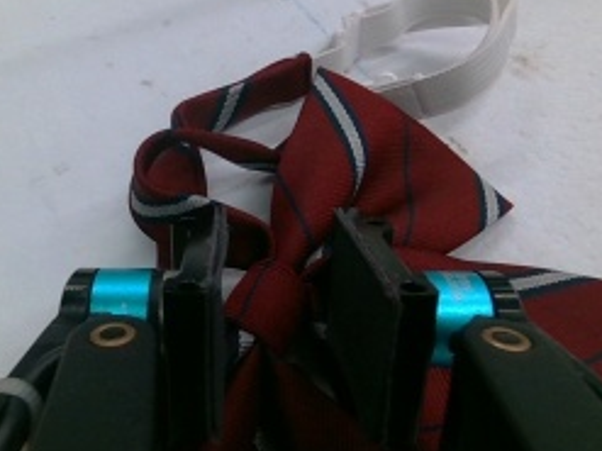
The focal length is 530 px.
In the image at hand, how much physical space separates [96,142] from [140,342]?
0.331ft

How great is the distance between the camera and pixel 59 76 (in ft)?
0.54

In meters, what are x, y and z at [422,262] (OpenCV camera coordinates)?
(0.024, 0.007, 0.109)

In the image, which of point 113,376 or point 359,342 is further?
point 359,342

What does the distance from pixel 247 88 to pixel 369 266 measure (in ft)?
0.27

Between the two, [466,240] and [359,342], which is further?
[466,240]

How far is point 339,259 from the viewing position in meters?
0.10

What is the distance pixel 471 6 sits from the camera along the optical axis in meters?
0.16

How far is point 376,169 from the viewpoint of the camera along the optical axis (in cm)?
11.5

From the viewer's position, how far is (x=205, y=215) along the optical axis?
9.9cm

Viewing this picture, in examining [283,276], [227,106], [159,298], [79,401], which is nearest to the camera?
[79,401]

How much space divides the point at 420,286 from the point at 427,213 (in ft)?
0.14

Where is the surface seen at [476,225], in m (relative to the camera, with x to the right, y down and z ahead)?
(0.036, 0.000, 0.117)

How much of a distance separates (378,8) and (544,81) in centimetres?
5.4

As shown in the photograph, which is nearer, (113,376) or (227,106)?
(113,376)

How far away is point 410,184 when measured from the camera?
11.9 centimetres

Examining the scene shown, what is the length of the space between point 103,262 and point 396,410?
8.1cm

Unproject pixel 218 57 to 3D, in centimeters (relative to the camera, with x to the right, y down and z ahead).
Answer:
(-2.7, -5.5, 17.1)

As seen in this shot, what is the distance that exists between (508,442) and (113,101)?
142 mm

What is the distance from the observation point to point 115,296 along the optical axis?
7.6 cm

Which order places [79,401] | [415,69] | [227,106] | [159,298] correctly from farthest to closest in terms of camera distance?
[415,69] > [227,106] > [159,298] > [79,401]

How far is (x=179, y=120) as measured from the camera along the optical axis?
5.54 inches

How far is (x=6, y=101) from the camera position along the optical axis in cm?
15.7
